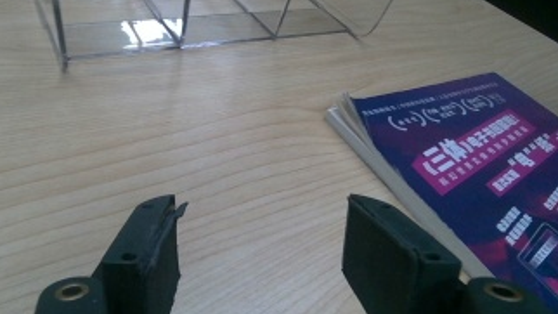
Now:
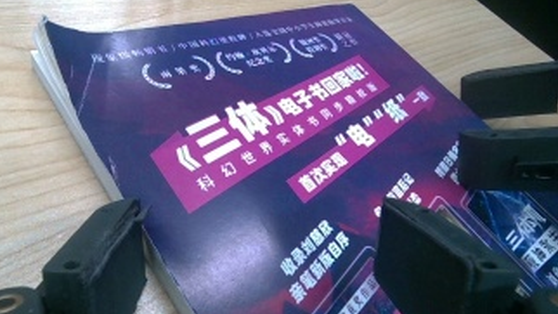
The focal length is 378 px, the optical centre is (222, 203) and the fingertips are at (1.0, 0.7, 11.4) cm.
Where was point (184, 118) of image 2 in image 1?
[420, 147]
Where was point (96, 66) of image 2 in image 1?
[367, 118]
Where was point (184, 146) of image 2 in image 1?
[426, 162]
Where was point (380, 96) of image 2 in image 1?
[531, 135]
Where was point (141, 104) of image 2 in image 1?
[396, 139]
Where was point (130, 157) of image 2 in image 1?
[402, 166]
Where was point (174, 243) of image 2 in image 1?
[438, 210]
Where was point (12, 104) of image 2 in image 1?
[319, 140]
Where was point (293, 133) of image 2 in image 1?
[481, 157]
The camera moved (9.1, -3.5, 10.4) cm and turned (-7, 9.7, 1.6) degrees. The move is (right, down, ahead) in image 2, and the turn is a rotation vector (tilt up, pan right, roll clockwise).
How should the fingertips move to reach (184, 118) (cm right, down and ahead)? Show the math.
Same point in image 1: (420, 147)
Lens distortion: small
With the camera's turn undone = (420, 147) rotated by (7, -9.7, -1.6) degrees = (346, 100)
Parallax in x = 346 − 184 = 162 px
Pixels from centre = 346 − 222 = 124 px
Depth = (focal length × move right − pixels from centre × move ahead) ÷ parallax = (378 × 9.1 − 124 × 10.4) ÷ 162 = (3439.8 − 1289.6) ÷ 162 = 2150.2 ÷ 162 = 13.3 cm
Right of the camera = (x − centre x) × depth ÷ focal length = (184 − 222) × 13.3 ÷ 378 = -1.3 cm
Down from the camera = (y − centre y) × depth ÷ focal length = (118 − 203) × 13.3 ÷ 378 = -3.0 cm
Offset = (right, down, depth) − fingertips = (-1.3, -3.0, 13.3) − (1.0, 0.7, 11.4) = (-2.3, -3.7, 1.9) cm
Would closing now pinch that exact spot? no
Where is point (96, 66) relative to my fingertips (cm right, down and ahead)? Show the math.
Same point in image 1: (367, 118)
Lens distortion: small
With the camera's turn undone = (367, 118) rotated by (7, -9.7, -1.6) degrees = (298, 70)
Parallax in x = 298 − 96 = 202 px
Pixels from centre = 298 − 222 = 76 px
Depth = (focal length × move right − pixels from centre × move ahead) ÷ parallax = (378 × 9.1 − 76 × 10.4) ÷ 202 = (3439.8 − 790.4) ÷ 202 = 2649.4 ÷ 202 = 13.1 cm
Right of the camera = (x − centre x) × depth ÷ focal length = (96 − 222) × 13.1 ÷ 378 = -4.4 cm
Down from the camera = (y − centre y) × depth ÷ focal length = (66 − 203) × 13.1 ÷ 378 = -4.7 cm
Offset = (right, down, depth) − fingertips = (-4.4, -4.7, 13.1) − (1.0, 0.7, 11.4) = (-5.4, -5.4, 1.7) cm
Would closing now pinch that exact spot? no
